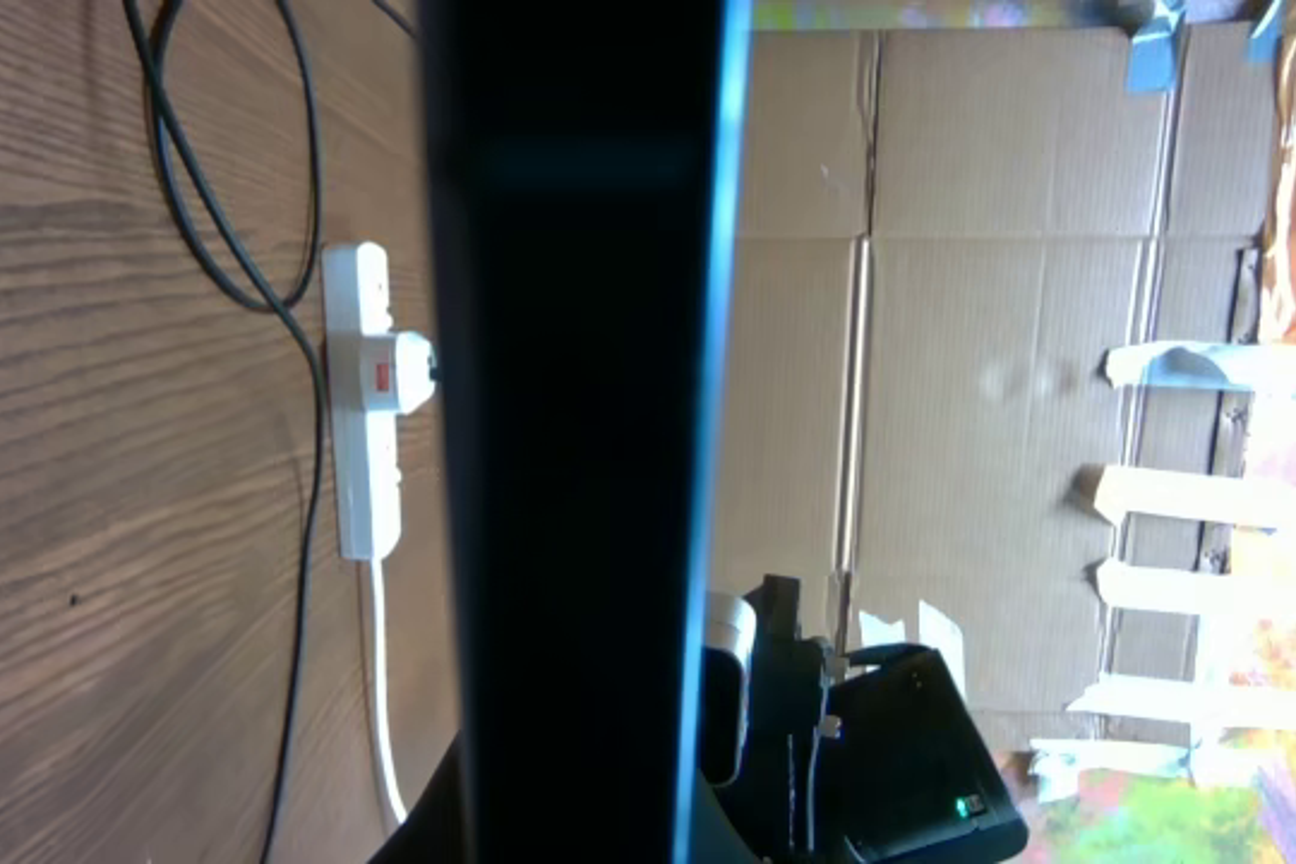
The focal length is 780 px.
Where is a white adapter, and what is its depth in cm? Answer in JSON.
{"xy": [380, 363], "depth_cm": 47.2}
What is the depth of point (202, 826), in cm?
35.1
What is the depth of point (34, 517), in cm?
25.3
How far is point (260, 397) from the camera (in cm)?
40.3
